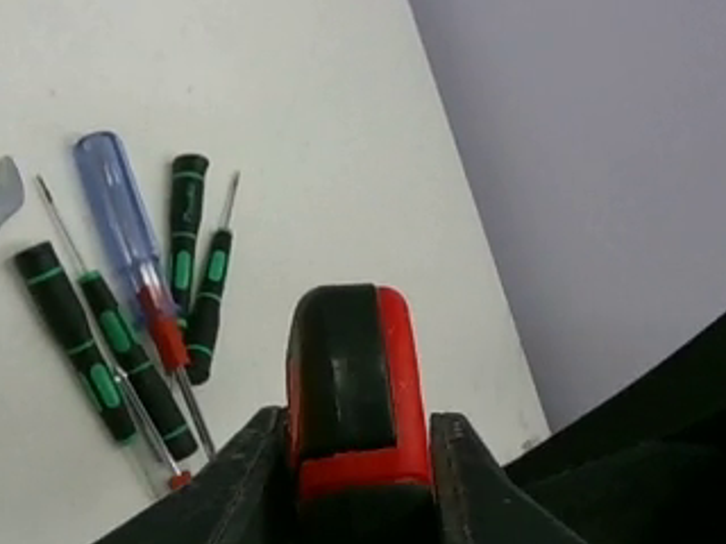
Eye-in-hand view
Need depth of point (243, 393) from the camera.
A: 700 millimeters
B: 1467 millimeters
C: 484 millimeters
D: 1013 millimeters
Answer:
C: 484 millimeters
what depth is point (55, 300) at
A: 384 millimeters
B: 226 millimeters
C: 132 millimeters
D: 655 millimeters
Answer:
A: 384 millimeters
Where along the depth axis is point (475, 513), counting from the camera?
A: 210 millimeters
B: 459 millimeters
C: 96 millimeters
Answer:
C: 96 millimeters
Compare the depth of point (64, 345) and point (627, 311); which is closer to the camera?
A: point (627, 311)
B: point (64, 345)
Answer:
B: point (64, 345)
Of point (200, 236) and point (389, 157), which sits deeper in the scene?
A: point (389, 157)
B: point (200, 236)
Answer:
A: point (389, 157)
